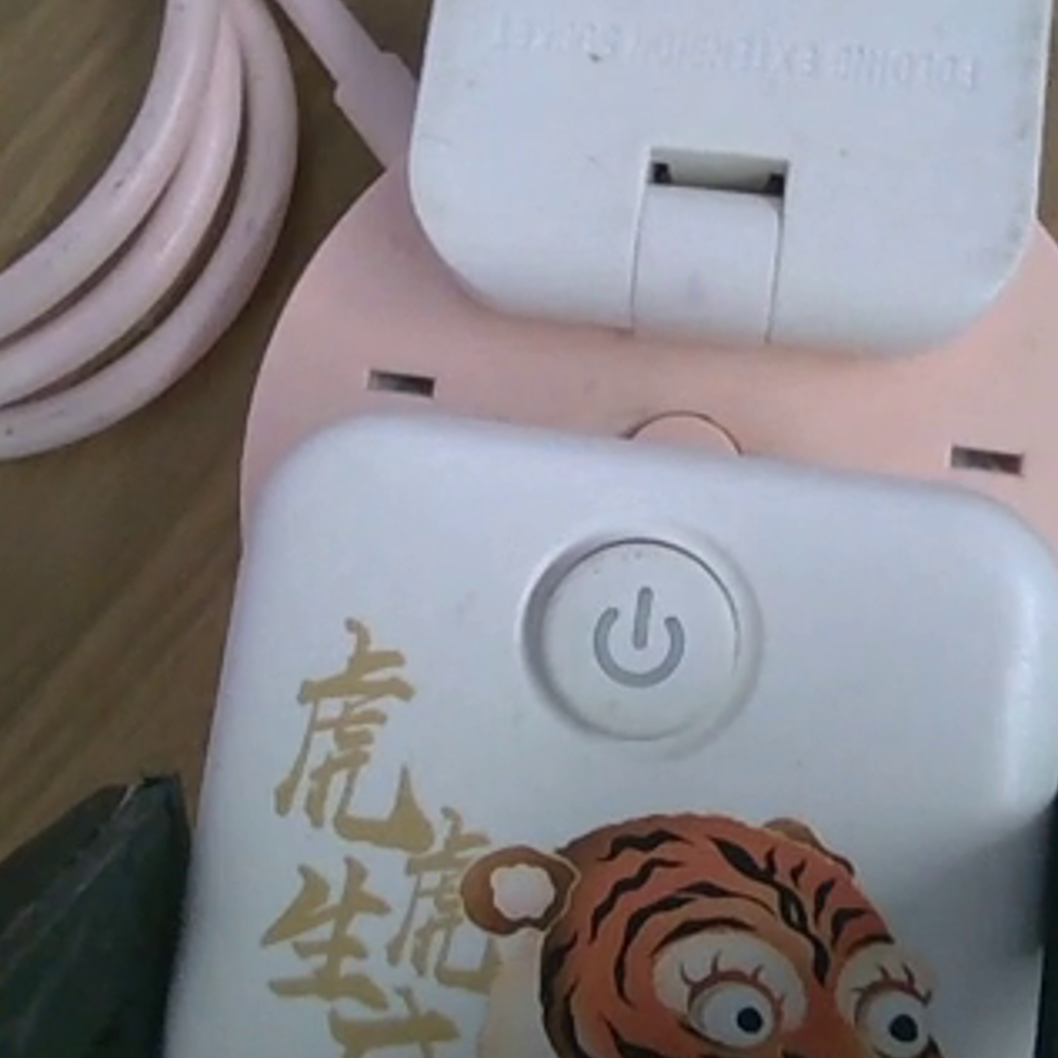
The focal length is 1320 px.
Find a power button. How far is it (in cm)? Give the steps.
Position in the image: (639, 625)
Endpoints: (535, 640), (739, 640)
Size in the image = 739 − 535 = 204 px
Actual size ≈ 1.3 cm
Depth = focal length × actual size ÷ size in the image = 1320 × 1.3 ÷ 204 = 8.4 cm
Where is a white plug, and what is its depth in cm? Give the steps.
Position in the image: (735, 75)
Endpoints: (426, 52), (1042, 101)
Size in the image = √((1042 − 426)² + (101 − 52)²) = 618 px
Actual size ≈ 6.4 cm
Depth = focal length × actual size ÷ size in the image = 1320 × 6.4 ÷ 618 = 13.7 cm
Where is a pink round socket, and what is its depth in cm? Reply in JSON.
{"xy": [1016, 415], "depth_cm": 14.4}
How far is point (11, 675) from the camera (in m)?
0.176
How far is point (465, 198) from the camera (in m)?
0.136
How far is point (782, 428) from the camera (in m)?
0.142
